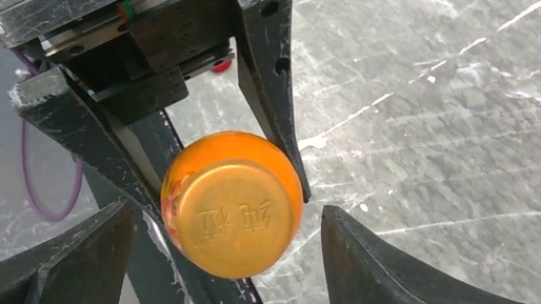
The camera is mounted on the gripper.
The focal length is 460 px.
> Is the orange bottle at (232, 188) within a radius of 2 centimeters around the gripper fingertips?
Yep.
